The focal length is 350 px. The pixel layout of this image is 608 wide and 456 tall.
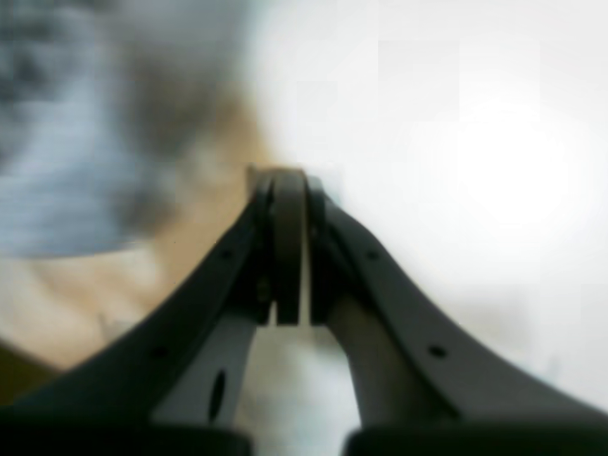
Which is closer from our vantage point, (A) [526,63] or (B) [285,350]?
(A) [526,63]

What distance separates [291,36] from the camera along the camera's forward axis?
113 millimetres

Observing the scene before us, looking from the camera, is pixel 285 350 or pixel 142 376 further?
pixel 285 350

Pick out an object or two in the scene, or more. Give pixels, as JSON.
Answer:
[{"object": "blurred T-shirt", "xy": [37, 158]}]

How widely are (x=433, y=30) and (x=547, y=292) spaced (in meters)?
0.090

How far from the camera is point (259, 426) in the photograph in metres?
0.153

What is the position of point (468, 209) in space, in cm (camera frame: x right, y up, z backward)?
(5.3, 0.6, -11.3)

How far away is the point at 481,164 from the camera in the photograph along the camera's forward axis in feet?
0.358

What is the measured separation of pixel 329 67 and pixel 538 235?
3.35 inches

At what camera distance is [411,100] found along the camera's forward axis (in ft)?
0.360

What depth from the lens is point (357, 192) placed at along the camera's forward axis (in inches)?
4.74

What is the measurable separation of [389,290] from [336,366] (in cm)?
7.8

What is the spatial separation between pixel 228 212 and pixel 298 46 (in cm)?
6.1

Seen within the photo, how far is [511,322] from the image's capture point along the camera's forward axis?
11.9 cm

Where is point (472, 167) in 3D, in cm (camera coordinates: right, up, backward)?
(5.3, 1.9, -11.0)

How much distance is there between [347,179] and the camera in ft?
0.394

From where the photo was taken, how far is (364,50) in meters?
0.110
